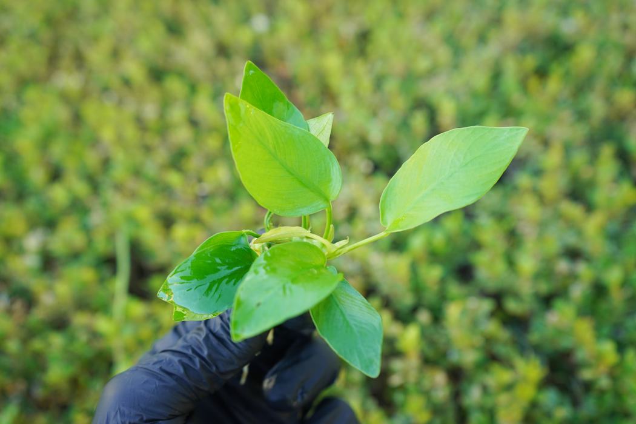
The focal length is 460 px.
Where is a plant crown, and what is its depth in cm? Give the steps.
Pixel: (305, 191)
Opposite edges: (173, 303), (524, 128)
Apparent size = sqrt((524 - 173)**2 + (303 - 128)**2) = 392 px
Physical size ~ 10.6 cm
Depth = focal length * physical size / apparent size = 460 * 10.6 / 392 = 12.4 cm
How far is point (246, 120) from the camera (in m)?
0.116
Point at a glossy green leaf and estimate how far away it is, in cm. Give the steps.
Pixel: (448, 174)
Opposite edges: (381, 217), (524, 128)
Apparent size = sqrt((524 - 381)**2 + (217 - 128)**2) = 168 px
Physical size ~ 4.5 cm
Depth = focal length * physical size / apparent size = 460 * 4.5 / 168 = 12.3 cm
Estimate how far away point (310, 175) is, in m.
0.131
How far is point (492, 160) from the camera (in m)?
0.117
